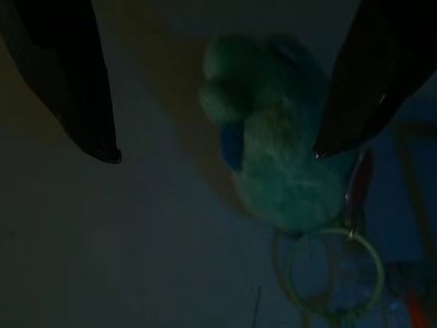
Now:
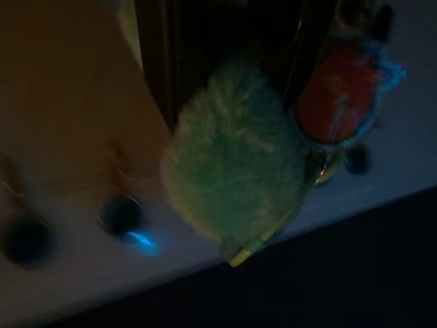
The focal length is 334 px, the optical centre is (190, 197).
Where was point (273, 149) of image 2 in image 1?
moved
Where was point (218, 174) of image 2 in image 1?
moved
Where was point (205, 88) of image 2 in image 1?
moved
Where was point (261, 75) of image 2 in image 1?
moved
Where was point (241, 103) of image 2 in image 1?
moved
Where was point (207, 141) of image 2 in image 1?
moved
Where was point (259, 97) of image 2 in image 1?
moved
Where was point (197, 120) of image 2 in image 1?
moved
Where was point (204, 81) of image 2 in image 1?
moved
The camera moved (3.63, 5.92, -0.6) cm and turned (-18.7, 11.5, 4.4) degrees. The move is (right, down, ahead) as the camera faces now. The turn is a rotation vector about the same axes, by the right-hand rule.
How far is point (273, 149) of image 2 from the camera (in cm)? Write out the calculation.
In image 1: it moved, so can't triangulate
Estimated depth ≈ 7.2 cm
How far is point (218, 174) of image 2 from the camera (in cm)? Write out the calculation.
In image 1: it moved, so can't triangulate
Estimated depth ≈ 7.5 cm
